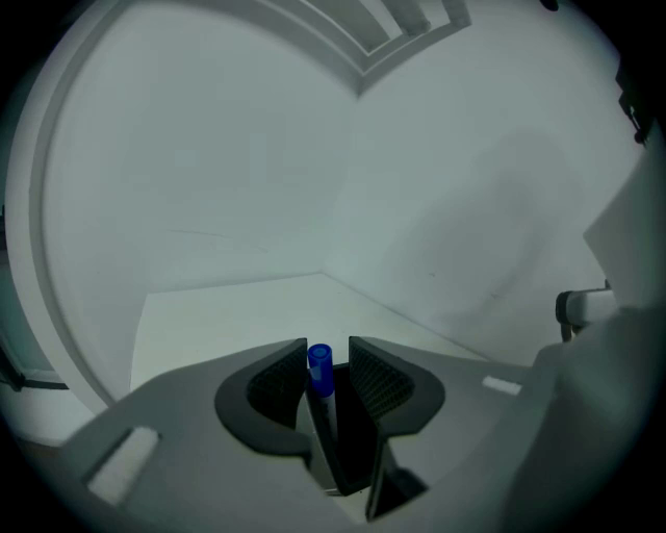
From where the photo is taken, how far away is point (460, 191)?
33.3 cm

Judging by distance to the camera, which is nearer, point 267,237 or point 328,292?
point 267,237

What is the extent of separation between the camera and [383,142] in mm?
468

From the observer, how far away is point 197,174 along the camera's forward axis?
10.68 inches

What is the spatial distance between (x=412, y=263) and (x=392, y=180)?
0.279 meters

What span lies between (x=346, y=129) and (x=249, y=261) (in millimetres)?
642

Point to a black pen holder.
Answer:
[348,448]

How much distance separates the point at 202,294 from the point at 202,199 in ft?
0.770

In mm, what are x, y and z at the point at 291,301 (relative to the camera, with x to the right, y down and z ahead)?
(-108, 100, 416)

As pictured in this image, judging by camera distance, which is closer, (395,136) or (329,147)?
(395,136)

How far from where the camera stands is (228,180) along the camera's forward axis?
33.0 centimetres

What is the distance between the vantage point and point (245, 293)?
39.1 cm

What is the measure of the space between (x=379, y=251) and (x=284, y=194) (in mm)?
357

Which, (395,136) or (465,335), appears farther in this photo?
(395,136)

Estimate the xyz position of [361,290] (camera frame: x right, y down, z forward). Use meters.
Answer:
(0.109, 0.095, 0.558)

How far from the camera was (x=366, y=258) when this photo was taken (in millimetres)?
542

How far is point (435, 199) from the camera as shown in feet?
1.250

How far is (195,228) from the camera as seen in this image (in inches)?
12.16

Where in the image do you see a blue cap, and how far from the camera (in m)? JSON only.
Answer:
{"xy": [319, 366], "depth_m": 0.091}
